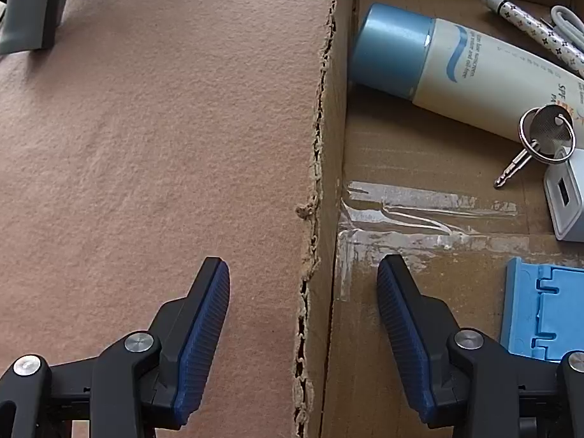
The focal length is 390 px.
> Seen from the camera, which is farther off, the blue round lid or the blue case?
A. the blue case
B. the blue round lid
B
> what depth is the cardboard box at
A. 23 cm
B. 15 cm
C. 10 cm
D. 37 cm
B
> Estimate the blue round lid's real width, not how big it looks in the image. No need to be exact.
3 cm.
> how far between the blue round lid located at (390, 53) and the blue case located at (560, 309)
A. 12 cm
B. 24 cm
A
